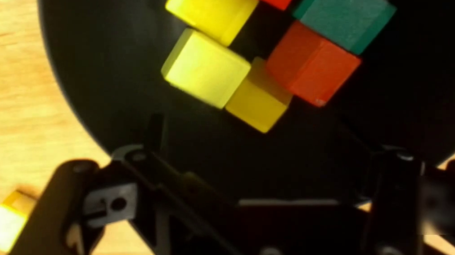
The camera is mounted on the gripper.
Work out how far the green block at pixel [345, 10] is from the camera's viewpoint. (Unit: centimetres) Depth: 14.8 cm.
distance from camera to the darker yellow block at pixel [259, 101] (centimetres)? Estimated at 17.3 cm.
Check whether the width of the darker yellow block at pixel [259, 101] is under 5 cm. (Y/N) Y
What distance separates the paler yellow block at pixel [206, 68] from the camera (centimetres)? The depth is 16.6 cm.
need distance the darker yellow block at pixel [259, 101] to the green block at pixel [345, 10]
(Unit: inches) Straight line: 2.3 in.
